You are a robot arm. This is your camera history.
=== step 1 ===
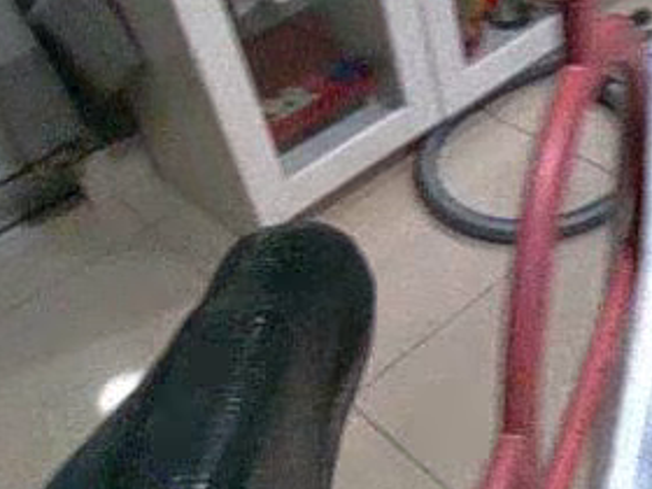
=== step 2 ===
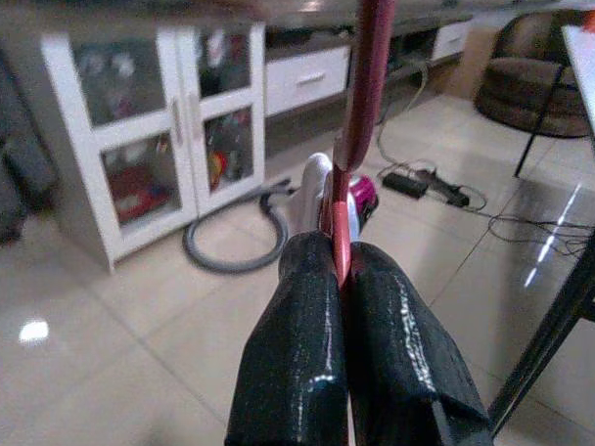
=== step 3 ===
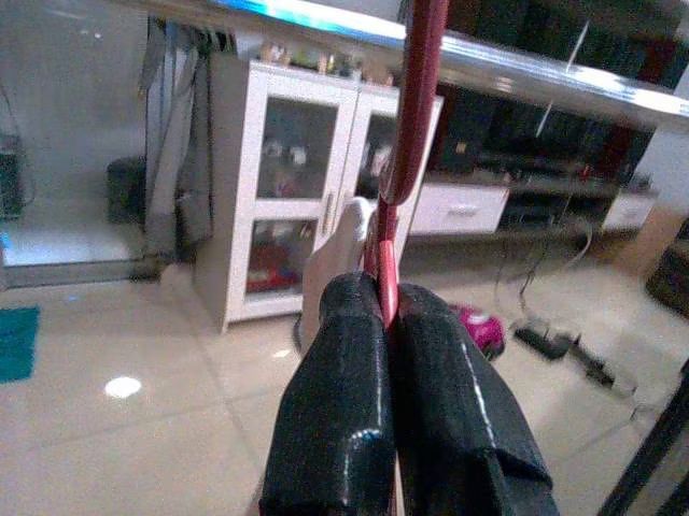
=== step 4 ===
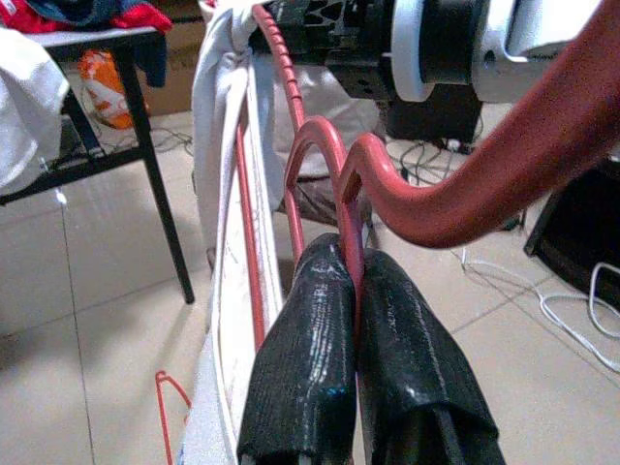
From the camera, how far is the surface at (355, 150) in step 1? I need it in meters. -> The surface at (355, 150) in step 1 appears at a camera distance of 1.34 m.
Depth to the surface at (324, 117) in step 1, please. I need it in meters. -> Judging by eye, the surface at (324, 117) in step 1 is 1.39 m from the camera.
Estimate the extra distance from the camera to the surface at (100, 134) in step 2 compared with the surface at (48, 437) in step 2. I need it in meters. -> The additional distance from the camera to the surface at (100, 134) in step 2, beyond the surface at (48, 437) in step 2, is 0.16 m.
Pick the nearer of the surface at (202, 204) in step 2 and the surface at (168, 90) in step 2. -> Between the surface at (202, 204) in step 2 and the surface at (168, 90) in step 2, the lens is nearest to the surface at (168, 90) in step 2.
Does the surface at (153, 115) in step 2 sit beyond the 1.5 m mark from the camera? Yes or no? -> No
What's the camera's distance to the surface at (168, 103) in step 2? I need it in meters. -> In camera coordinates, the surface at (168, 103) in step 2 has a depth of 1.13 m.
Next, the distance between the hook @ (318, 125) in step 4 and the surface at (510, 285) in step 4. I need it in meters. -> The actual distance between the hook @ (318, 125) in step 4 and the surface at (510, 285) in step 4 is close to 1.24 m.
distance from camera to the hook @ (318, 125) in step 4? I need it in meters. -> Relative to the camera, the hook @ (318, 125) in step 4 sits at a depth of 0.10 m.
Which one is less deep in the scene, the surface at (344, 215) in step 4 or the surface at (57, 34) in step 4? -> Out of the surface at (344, 215) in step 4 and the surface at (57, 34) in step 4, closest to the camera is the surface at (344, 215) in step 4.
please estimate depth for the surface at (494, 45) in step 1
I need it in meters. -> Relative to the camera, the surface at (494, 45) in step 1 sits at a depth of 1.40 m.
